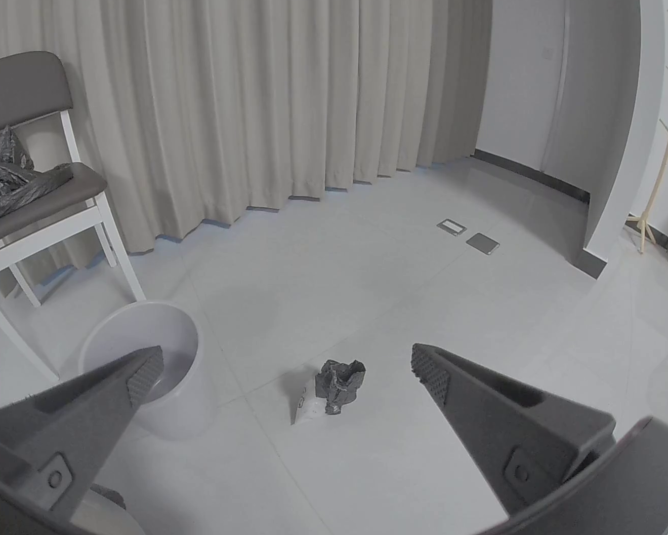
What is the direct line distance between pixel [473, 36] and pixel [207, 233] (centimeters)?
Somewhere around 236.8 centimeters.

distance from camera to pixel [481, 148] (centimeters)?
It's roughly 219.5 centimeters from the lens.

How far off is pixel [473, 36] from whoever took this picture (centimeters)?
146.1 centimeters or so.

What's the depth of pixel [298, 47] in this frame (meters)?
Approximately 0.817 meters.

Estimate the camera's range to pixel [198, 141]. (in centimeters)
Its depth is about 82.2 centimeters.

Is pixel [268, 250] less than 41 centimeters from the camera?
No

